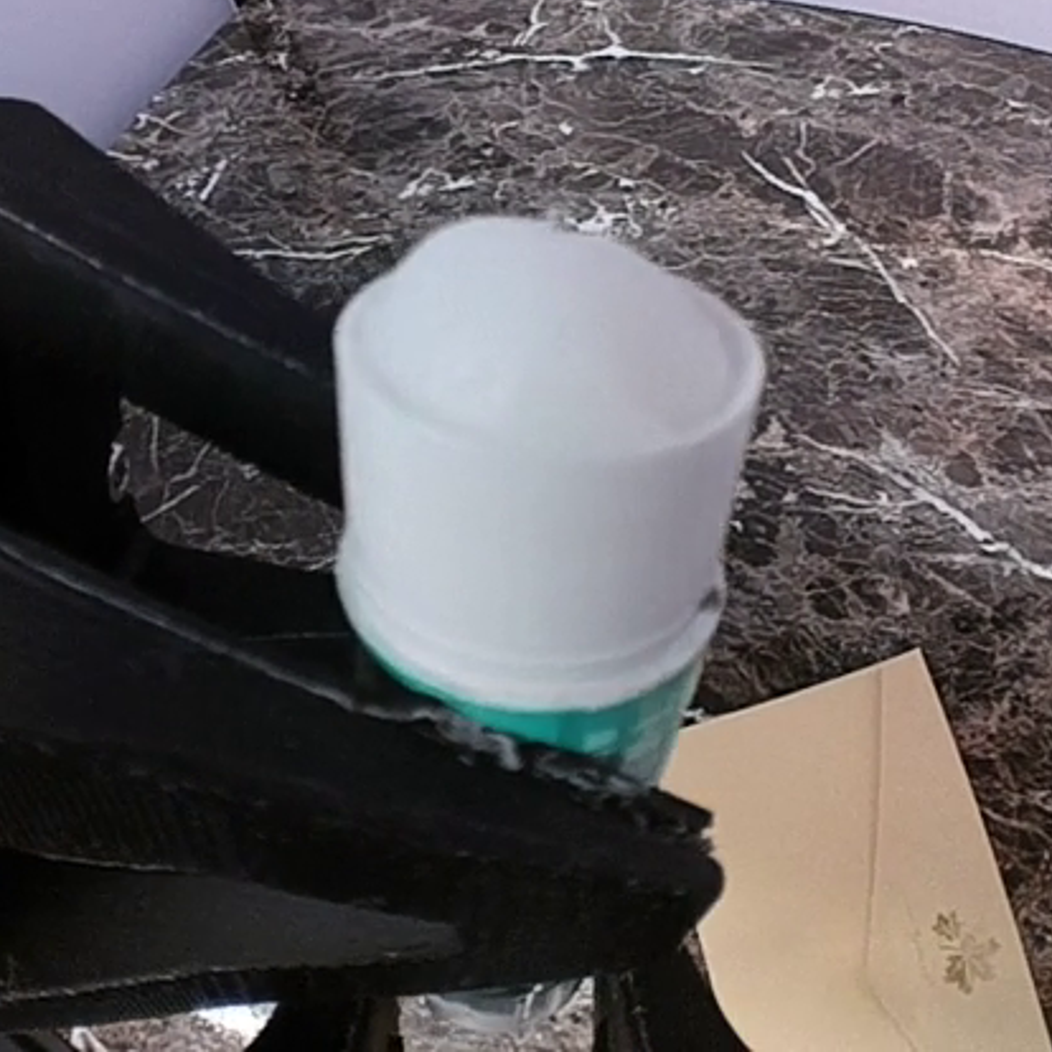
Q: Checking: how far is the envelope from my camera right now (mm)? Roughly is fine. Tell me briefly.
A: Roughly 247 mm from the viewpoint.
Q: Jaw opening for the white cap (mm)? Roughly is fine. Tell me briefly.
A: Looks like 21 mm.
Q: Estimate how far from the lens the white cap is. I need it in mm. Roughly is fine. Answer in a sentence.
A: That's 40 mm.
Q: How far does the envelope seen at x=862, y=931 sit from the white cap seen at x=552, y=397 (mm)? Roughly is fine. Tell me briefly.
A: Approximately 293 mm.
